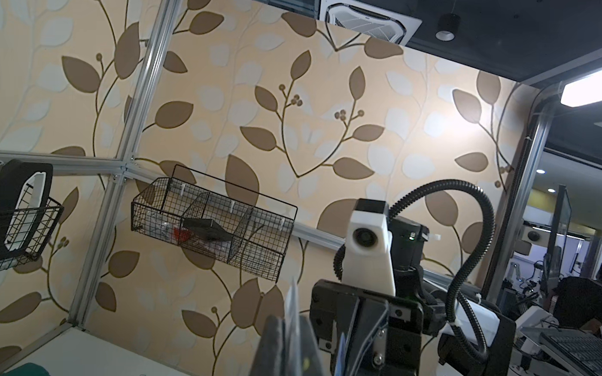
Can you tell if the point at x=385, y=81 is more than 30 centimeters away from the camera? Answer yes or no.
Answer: yes
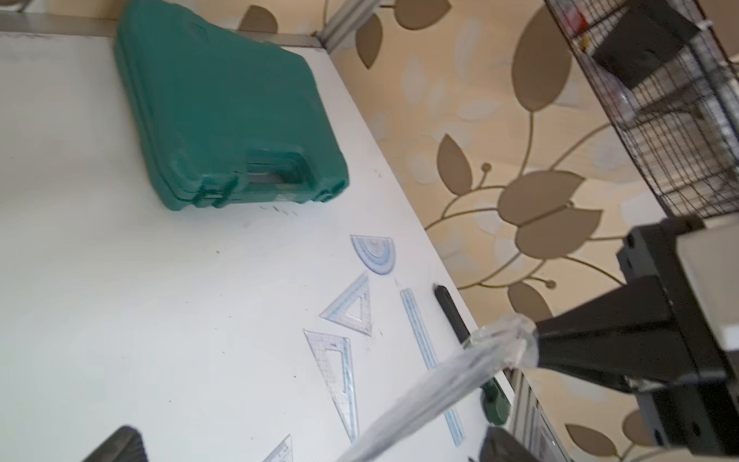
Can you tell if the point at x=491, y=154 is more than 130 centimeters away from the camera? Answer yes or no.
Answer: no
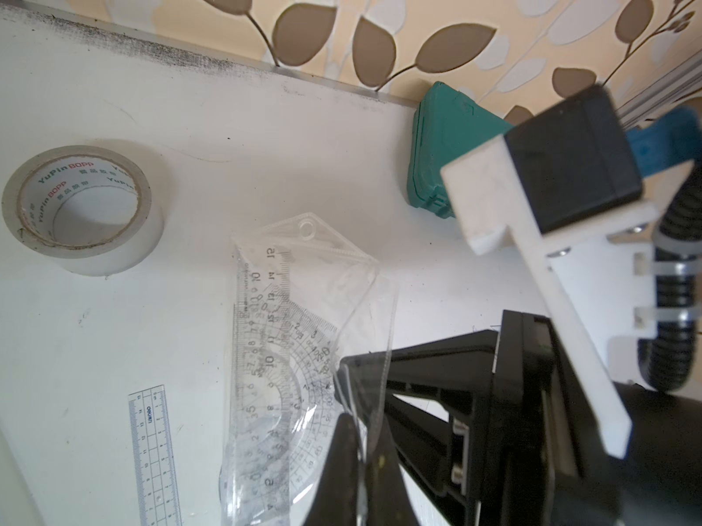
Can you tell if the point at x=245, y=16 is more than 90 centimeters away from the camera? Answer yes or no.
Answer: no
